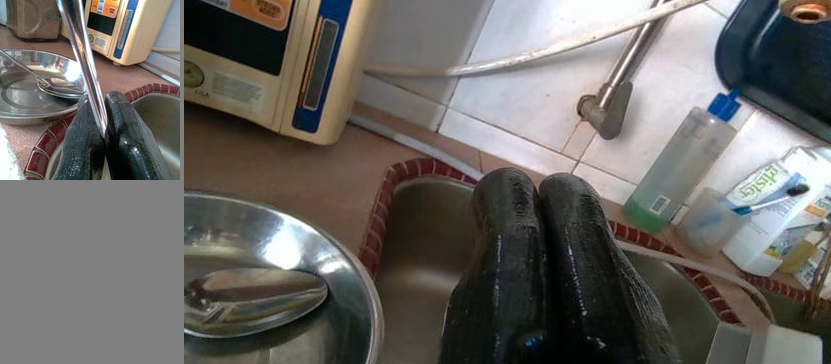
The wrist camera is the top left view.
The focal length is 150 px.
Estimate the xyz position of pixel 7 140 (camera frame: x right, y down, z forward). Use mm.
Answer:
(-56, 35, 100)

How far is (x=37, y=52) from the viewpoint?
0.789 feet

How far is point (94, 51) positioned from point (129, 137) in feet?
1.051

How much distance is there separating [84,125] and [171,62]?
39.5 cm

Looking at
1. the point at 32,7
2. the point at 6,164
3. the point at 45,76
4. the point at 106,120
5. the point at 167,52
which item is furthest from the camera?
the point at 167,52

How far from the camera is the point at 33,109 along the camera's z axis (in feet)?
0.567

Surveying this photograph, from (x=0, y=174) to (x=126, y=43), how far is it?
0.268 m

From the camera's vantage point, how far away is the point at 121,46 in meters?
0.289

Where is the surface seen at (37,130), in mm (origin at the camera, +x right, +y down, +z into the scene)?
(-52, 40, 146)

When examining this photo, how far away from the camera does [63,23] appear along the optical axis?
15.07 inches

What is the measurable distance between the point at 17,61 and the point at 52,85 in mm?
63

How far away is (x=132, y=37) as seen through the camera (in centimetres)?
27.3

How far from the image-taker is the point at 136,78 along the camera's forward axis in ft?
1.014

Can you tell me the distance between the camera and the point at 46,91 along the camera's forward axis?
19.2cm

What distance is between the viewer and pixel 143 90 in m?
0.280

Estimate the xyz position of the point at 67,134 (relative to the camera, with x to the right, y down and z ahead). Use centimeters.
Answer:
(-1.0, 1.9, 6.4)

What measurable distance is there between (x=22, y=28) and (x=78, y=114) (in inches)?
13.34

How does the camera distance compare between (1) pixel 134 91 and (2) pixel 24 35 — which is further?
(2) pixel 24 35

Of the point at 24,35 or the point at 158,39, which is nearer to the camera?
the point at 24,35

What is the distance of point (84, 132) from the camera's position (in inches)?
2.38

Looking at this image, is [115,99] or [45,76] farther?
[45,76]

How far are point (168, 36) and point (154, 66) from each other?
80 millimetres

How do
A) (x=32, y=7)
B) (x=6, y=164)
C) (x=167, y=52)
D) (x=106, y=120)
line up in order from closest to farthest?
(x=106, y=120) → (x=6, y=164) → (x=32, y=7) → (x=167, y=52)
